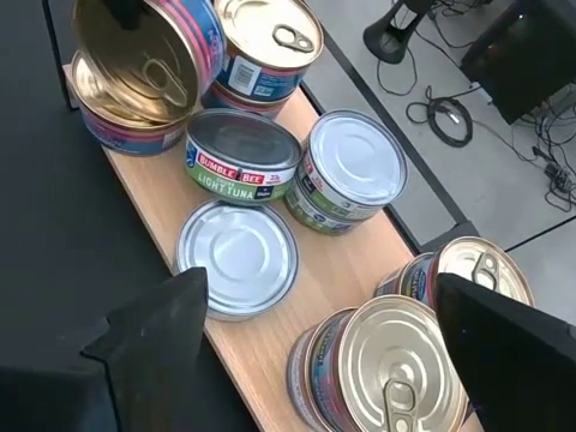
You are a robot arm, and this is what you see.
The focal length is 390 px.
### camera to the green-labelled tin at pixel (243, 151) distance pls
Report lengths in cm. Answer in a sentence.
The green-labelled tin at pixel (243, 151) has a depth from the camera of 26.8 cm.

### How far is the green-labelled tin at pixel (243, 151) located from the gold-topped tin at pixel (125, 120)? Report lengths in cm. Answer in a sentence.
The distance separating the green-labelled tin at pixel (243, 151) and the gold-topped tin at pixel (125, 120) is roughly 8.2 cm.

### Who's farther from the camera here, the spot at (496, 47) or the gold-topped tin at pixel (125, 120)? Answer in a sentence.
In terms of distance to the camera, between the spot at (496, 47) and the gold-topped tin at pixel (125, 120) the larger belongs to the spot at (496, 47).

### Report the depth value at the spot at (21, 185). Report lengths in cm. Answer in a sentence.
From the lens, the spot at (21, 185) is about 30.2 cm away.

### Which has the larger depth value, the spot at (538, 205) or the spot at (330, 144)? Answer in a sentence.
Given the spot at (538, 205) and the spot at (330, 144), the farther one from the lens is the spot at (538, 205).

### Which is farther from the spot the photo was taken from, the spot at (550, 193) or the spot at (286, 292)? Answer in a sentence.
Of the spot at (550, 193) and the spot at (286, 292), the one with the larger depth is the spot at (550, 193).

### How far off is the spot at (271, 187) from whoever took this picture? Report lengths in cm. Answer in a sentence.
The distance from the camera to the spot at (271, 187) comes out to 27.2 cm.

